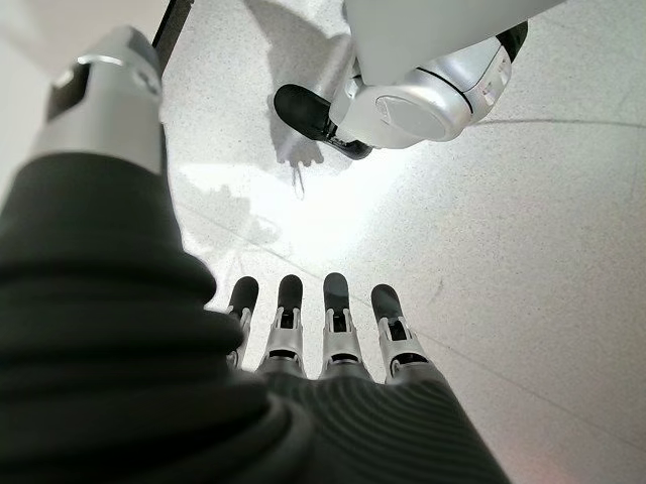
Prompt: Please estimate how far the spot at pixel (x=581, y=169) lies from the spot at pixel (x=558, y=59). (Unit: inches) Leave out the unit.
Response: 7.2

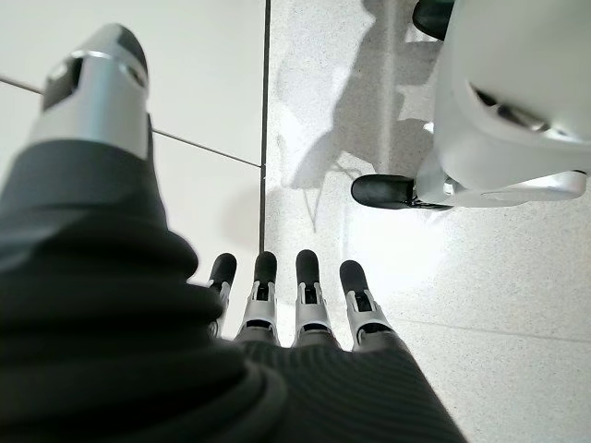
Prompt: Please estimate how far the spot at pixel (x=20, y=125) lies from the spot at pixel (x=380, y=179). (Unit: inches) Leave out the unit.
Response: 19.8

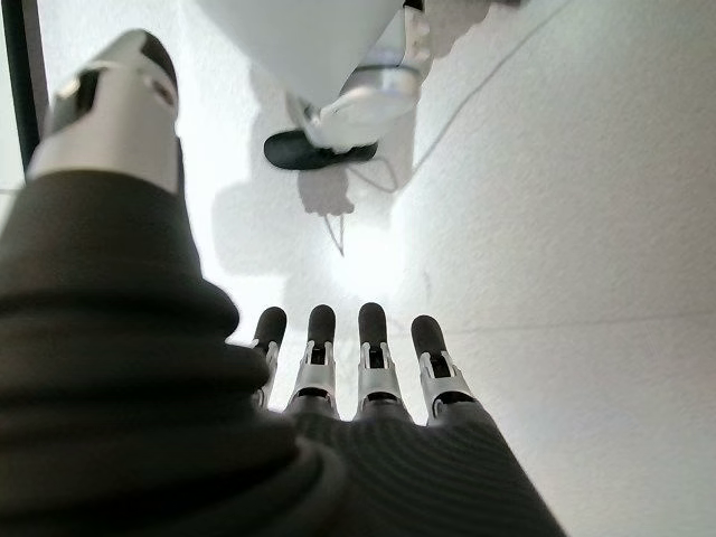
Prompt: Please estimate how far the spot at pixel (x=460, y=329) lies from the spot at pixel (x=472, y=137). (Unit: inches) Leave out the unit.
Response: 12.1

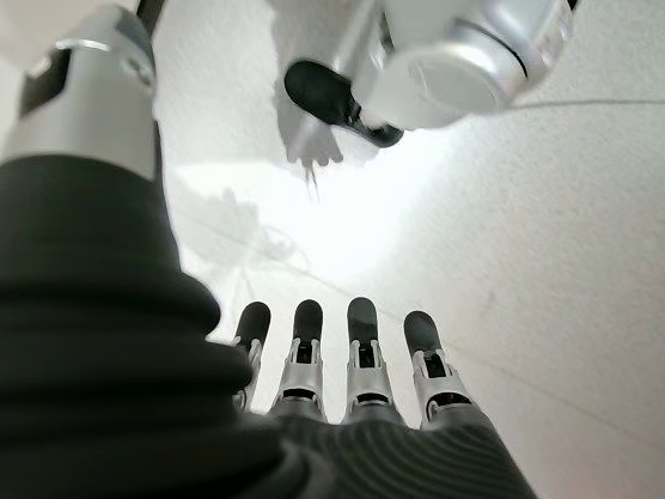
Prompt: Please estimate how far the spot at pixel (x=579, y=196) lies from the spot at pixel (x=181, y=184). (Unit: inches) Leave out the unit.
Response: 22.5

